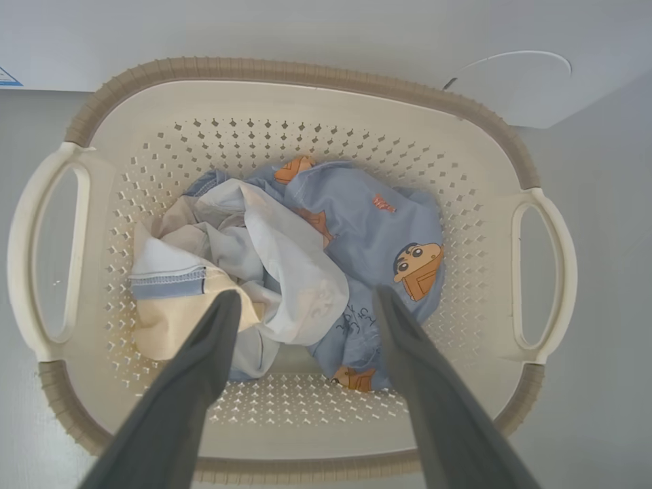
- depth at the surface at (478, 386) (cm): 23.8
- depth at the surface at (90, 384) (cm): 17.8
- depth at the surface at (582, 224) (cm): 38.8
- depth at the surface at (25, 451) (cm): 27.2
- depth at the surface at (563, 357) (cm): 37.0
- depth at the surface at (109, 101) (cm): 16.9
